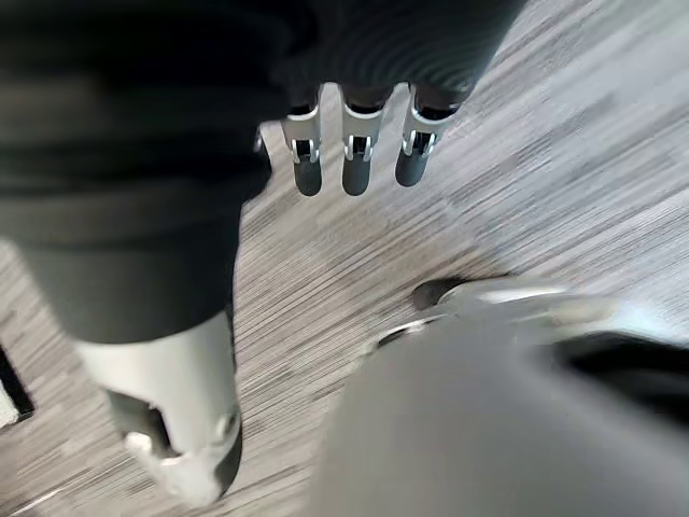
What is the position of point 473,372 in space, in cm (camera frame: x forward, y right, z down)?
(16.0, 6.7, 5.0)

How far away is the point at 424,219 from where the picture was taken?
553mm

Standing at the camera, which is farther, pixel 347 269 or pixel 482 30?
pixel 347 269

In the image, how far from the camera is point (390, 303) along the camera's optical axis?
0.602 metres

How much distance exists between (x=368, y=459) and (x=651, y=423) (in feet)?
0.355

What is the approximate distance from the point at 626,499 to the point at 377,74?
136mm

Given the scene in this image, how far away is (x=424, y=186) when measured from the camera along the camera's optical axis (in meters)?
0.542

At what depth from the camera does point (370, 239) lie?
582 mm

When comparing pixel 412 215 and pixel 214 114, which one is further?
pixel 412 215

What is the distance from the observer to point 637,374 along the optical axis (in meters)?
0.137

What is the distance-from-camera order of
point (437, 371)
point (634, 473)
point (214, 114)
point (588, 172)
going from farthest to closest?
point (588, 172), point (437, 371), point (634, 473), point (214, 114)

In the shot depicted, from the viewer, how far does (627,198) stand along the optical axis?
1.613 ft

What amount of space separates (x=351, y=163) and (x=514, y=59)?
1.569 feet

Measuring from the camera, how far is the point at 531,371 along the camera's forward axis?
5.89 inches

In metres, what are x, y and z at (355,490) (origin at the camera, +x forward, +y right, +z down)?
(0.144, 0.009, 0.097)

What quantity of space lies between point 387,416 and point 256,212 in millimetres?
523

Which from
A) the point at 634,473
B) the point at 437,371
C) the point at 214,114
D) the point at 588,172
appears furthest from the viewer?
the point at 588,172

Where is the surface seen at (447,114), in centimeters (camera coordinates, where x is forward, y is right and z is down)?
(11.8, 4.1, -5.7)

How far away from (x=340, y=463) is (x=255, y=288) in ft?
1.731

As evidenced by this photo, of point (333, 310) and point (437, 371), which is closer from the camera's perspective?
point (437, 371)

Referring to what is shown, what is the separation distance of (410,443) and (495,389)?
0.147ft

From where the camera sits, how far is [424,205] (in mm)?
548

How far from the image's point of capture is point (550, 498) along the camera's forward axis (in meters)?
0.101
